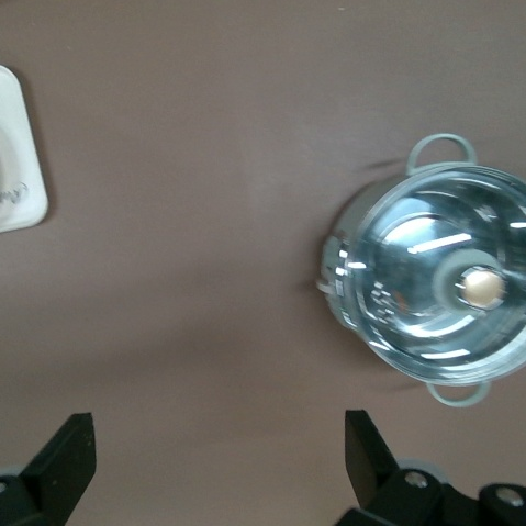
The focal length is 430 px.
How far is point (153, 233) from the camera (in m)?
0.594
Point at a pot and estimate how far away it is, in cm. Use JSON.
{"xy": [447, 259], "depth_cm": 43.5}
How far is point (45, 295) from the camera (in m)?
0.611
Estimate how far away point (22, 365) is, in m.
0.625
